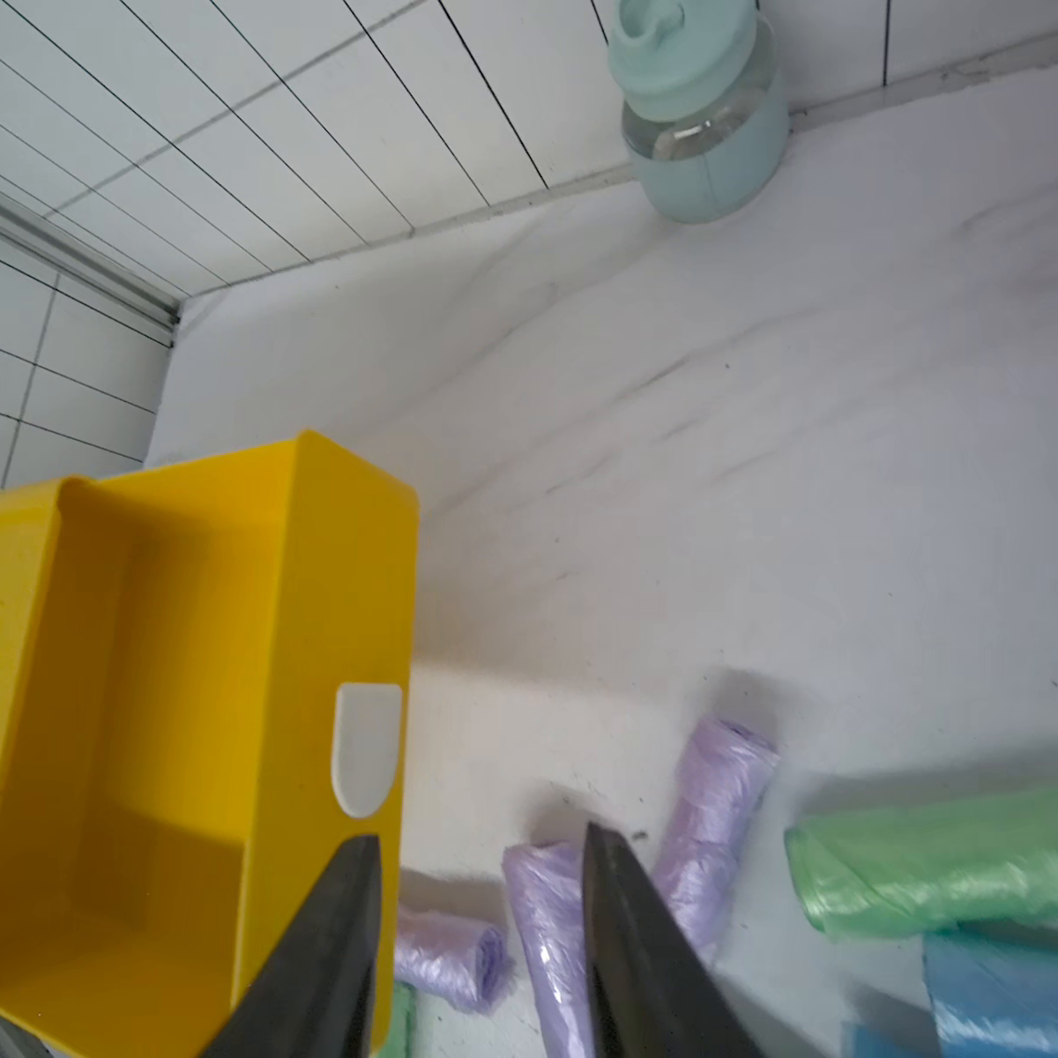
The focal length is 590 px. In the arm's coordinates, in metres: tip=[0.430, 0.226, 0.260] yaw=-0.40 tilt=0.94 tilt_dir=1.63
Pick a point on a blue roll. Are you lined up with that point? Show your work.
Blue roll: at (1019, 1001)
Spot straight below the gripper: (724, 798)
Gap right in the image ≈ 0.088 m
Gap up in the image ≈ -0.057 m
Image right, in the arm's axes = (cos(yaw), sin(yaw)) = (cos(-0.40), sin(-0.40)) = (0.921, -0.389)
Image up, in the arm's axes = (-sin(yaw), cos(yaw)) = (0.389, 0.921)
Move = gap right × image right + gap up × image up = 0.088 × (0.921, -0.389) + (-0.057) × (0.389, 0.921) = (0.059, -0.087) m
New position = tip + move = (0.430, 0.226) + (0.059, -0.087) = (0.489, 0.139) m
Distance to move = √(0.059² + (-0.087)²) = 0.105 m
Lined up (within 0.02 m)? 0.105 ≥ 0.02, so no
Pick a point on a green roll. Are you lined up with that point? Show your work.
Green roll: at (1024, 857)
Spot straight below the gripper: (724, 798)
Gap right in the image ≈ 0.099 m
Gap up in the image ≈ -0.014 m
Image right, in the arm's axes = (cos(yaw), sin(yaw)) = (cos(-0.40), sin(-0.40)) = (0.921, -0.389)
Image up, in the arm's axes = (-sin(yaw), cos(yaw)) = (0.389, 0.921)
Move = gap right × image right + gap up × image up = 0.099 × (0.921, -0.389) + (-0.014) × (0.389, 0.921) = (0.086, -0.051) m
New position = tip + move = (0.430, 0.226) + (0.086, -0.051) = (0.516, 0.175) m
Distance to move = √(0.086² + (-0.051)²) = 0.100 m
Lined up (within 0.02 m)? 0.100 ≥ 0.02, so no
